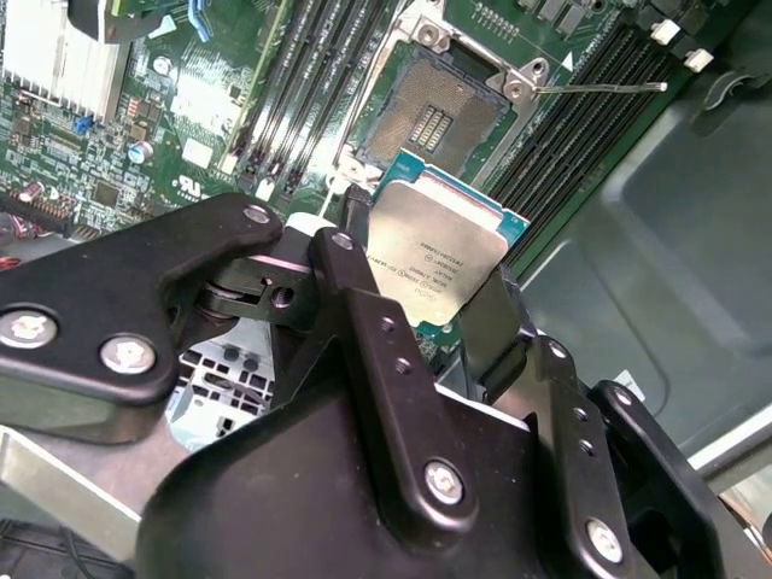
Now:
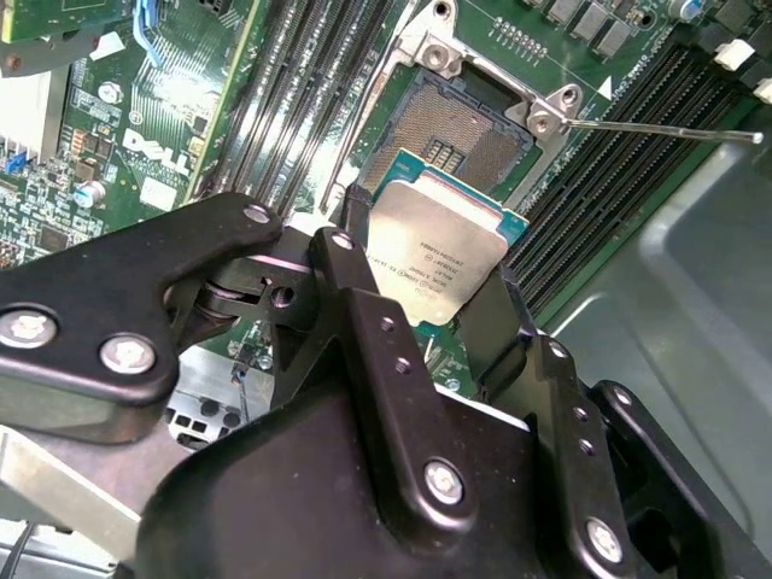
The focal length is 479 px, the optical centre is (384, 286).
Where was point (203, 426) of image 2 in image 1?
[226, 368]
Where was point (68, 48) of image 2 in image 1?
[143, 24]
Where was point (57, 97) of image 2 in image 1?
[120, 68]
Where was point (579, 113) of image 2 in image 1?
[547, 83]
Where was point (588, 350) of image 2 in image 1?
[558, 286]
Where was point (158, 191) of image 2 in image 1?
[198, 150]
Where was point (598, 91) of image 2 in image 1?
[562, 64]
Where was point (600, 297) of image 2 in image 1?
[570, 242]
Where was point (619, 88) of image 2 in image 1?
[579, 61]
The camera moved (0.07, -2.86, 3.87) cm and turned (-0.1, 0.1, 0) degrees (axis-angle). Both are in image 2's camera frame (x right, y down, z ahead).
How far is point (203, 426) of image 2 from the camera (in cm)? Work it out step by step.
Match in image 1: (226, 368)
Lens distortion: small
Corrected for the turn = (226, 368) rotated by (0.1, -0.1, 0) degrees = (225, 367)
Disparity in y = 367 - 426 = -59 px
Pixels from centre = 367 - 286 = 81 px
Depth = (focal length × move down - pixels from centre × move ahead) / disparity = (479 × (-2.86) - 81 × 3.87) / (-59) = (-1369.94 - 313.47) / (-59) = -1683.41 / (-59) = 28.5 cm
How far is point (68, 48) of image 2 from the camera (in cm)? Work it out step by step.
Match in image 1: (143, 24)
Lens distortion: small
Corrected for the turn = (143, 24) rotated by (0.1, -0.1, 0) degrees = (142, 23)
Disparity in x = 142 - 68 = 74 px
Pixels from centre = 142 - 384 = -242 px
Depth = (focal length × move right - pixels from centre × move ahead) / disparity = (479 × 0.07 - (-242) × 3.87) / 74 = (33.53 - (-936.54)) / 74 = 970.07 / 74 = 13.1 cm
